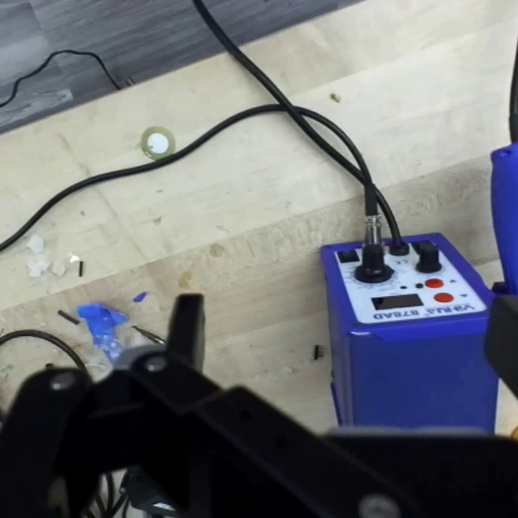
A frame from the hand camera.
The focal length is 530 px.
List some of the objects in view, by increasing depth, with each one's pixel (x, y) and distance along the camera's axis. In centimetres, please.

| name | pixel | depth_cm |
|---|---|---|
| black cable | [229, 46] | 38.1 |
| blue plastic scrap | [101, 321] | 46.7 |

